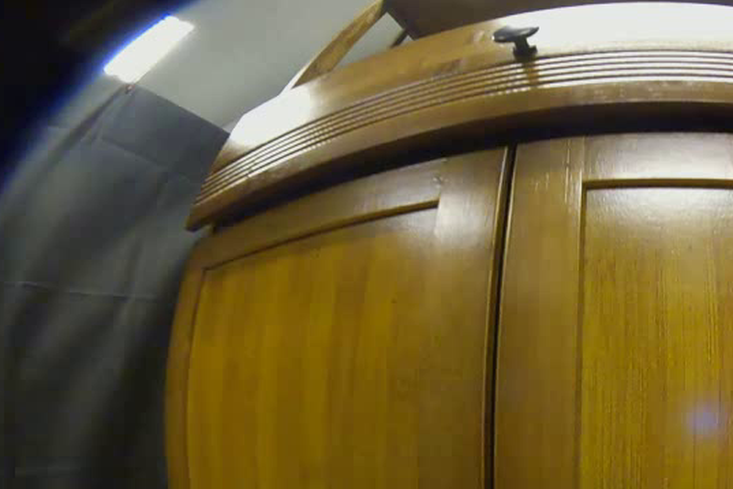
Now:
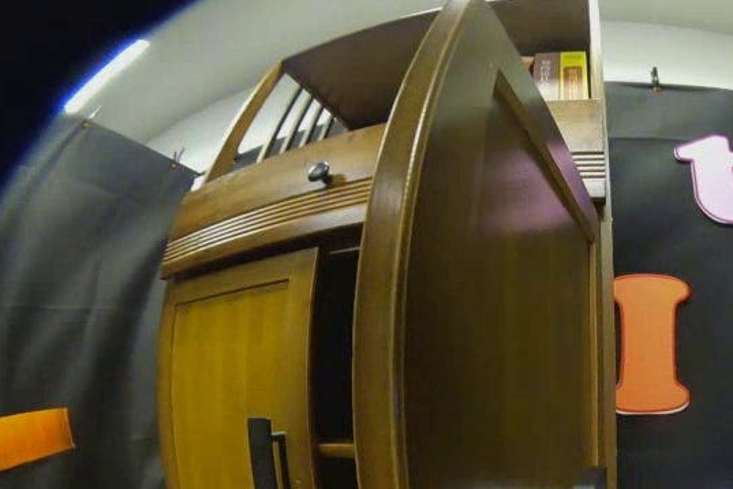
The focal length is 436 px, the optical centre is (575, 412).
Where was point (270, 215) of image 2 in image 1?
[403, 100]
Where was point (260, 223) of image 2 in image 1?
[379, 113]
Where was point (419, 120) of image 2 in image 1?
moved
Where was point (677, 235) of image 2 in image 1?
out of view
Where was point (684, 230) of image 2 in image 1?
out of view
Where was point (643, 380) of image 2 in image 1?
out of view
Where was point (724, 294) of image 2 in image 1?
out of view
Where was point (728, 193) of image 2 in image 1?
out of view
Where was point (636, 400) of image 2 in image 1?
out of view
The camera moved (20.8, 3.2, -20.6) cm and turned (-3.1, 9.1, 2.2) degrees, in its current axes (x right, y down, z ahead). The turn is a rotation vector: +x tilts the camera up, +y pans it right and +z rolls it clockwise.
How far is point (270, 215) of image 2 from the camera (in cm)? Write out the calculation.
Match in image 1: (403, 100)
Lens distortion: too large to triangulate
Depth: about 36.5 cm
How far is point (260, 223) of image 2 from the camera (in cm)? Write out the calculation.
Match in image 1: (379, 113)
Lens distortion: too large to triangulate
Depth: about 36.5 cm
